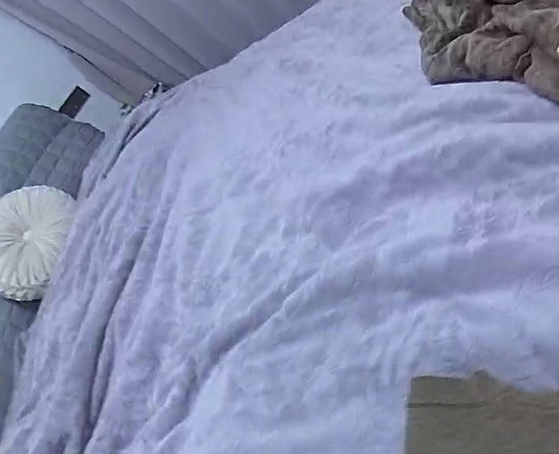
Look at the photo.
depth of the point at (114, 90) 91.5 inches.
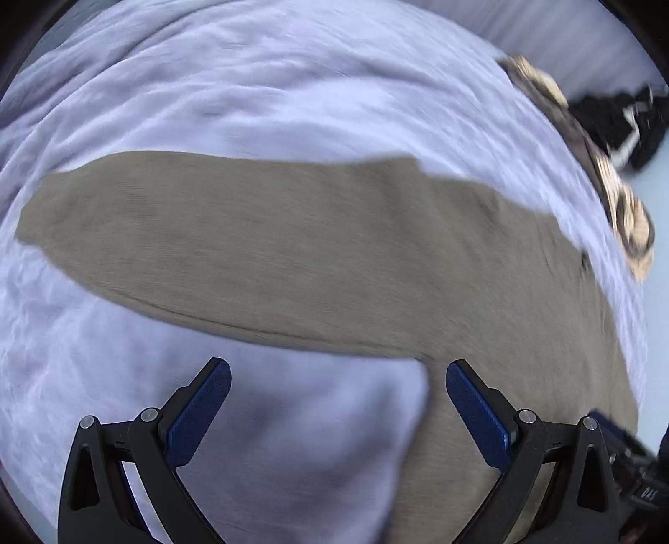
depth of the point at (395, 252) 7.1 inches.
